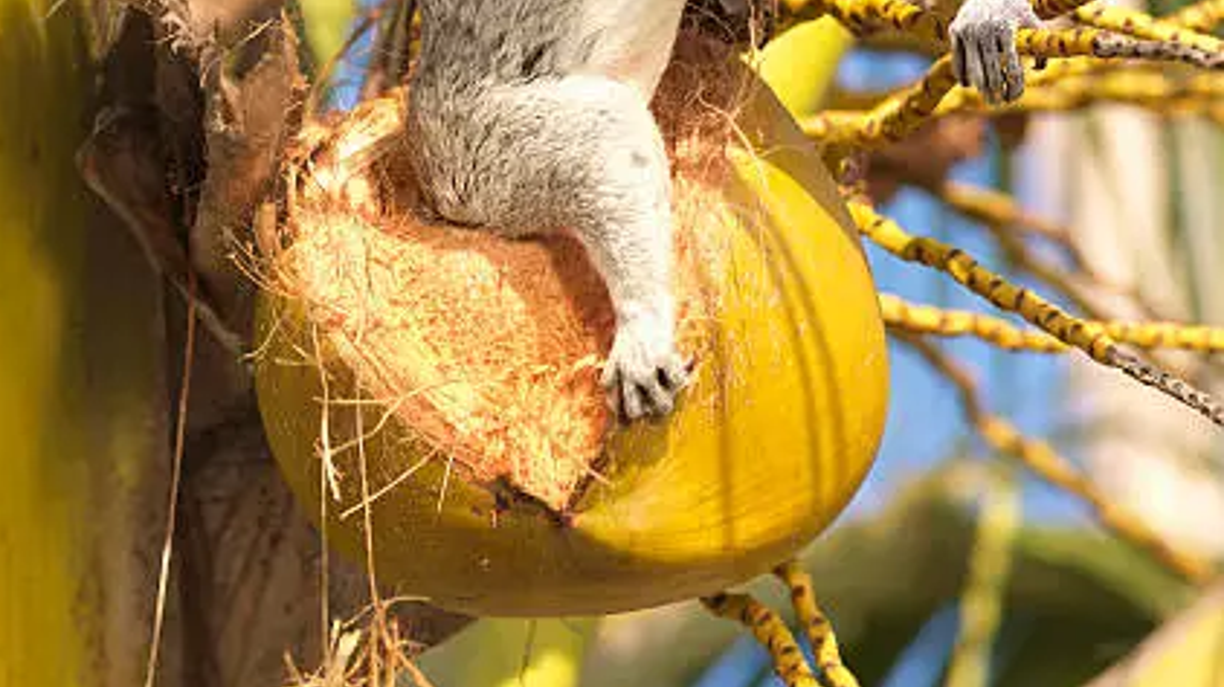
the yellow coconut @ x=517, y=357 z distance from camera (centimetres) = 113
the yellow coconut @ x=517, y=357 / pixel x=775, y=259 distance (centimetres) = 8
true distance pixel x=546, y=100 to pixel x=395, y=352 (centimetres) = 8
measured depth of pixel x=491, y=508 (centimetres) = 111
